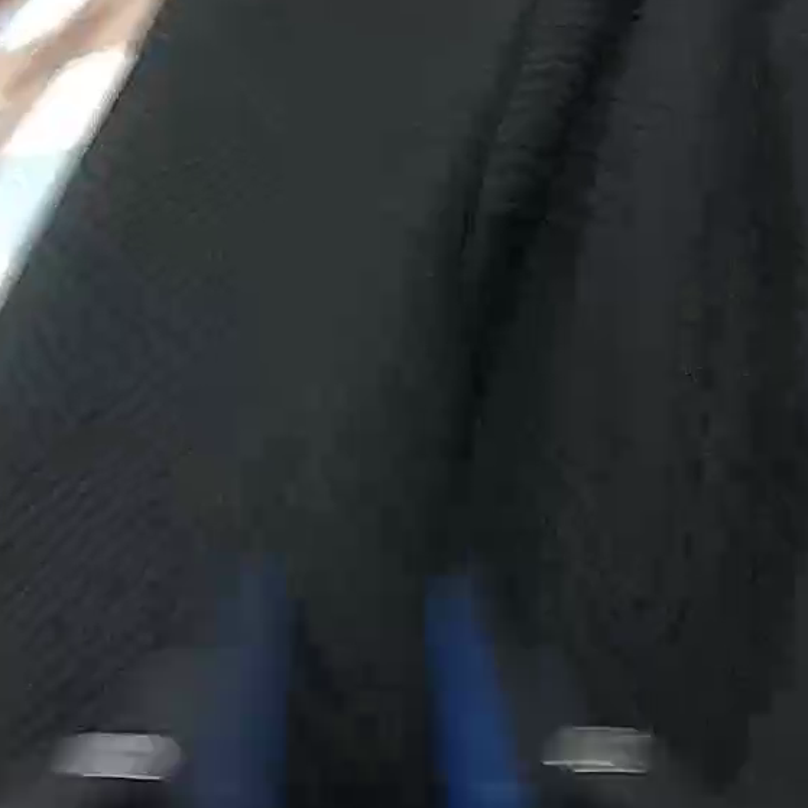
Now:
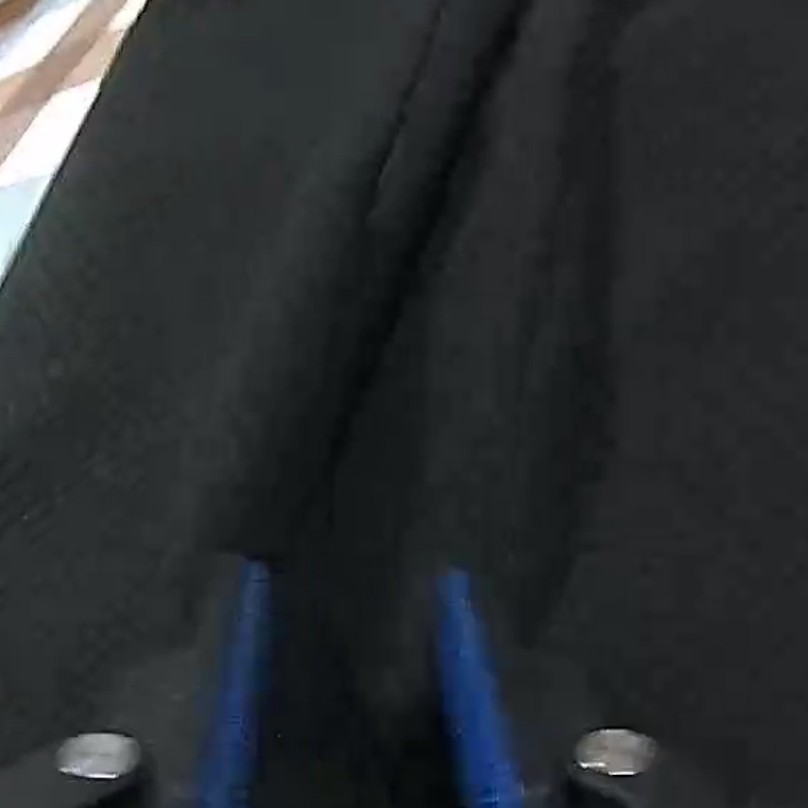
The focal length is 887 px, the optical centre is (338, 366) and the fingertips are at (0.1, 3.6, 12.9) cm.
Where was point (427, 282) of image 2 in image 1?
[544, 276]
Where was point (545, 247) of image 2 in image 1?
[700, 243]
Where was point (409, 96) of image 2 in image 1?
[512, 64]
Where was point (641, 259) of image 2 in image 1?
out of view
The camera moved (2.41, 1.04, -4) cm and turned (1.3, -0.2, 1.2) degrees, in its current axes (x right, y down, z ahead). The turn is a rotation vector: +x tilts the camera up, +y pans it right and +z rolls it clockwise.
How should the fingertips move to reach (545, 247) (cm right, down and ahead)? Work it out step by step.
Same point in image 1: (700, 243)
Lens distortion: too large to triangulate
Depth ~ 16.7 cm
Right of the camera = (x - centre x) * depth / focal length = (545 - 338) * 16.7 / 887 = 3.9 cm
Down from the camera = (y - centre y) * depth / focal length = (247 - 366) * 16.7 / 887 = -2.2 cm
Offset = (right, down, depth) - fingertips = (3.9, -2.2, 16.7) - (0.1, 3.6, 12.9) = (3.8, -5.8, 3.8) cm
Would closing now pinch that exact spot? no
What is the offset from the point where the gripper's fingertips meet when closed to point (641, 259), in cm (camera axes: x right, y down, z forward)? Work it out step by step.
Same point in image 1: out of view, so can't triangulate
Depth ~ 16.1 cm
Right of the camera ~ 5.8 cm
Down from the camera ~ -2.0 cm
Offset = (right, down, depth) - fingertips = (5.8, -2.0, 16.1) - (0.1, 3.6, 12.9) = (5.7, -5.6, 3.2) cm
Would closing now pinch that exact spot? no
